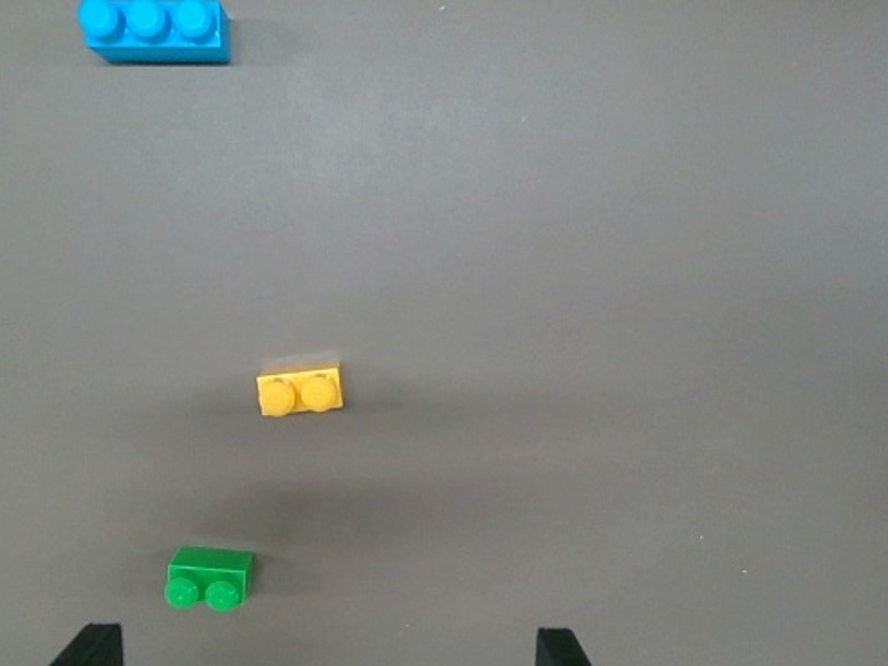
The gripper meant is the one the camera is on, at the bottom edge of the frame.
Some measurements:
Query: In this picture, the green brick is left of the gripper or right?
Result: Left!
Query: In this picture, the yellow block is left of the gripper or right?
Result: Left!
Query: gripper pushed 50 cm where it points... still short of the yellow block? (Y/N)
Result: N
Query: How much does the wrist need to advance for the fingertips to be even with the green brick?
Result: I'd say 38 cm.
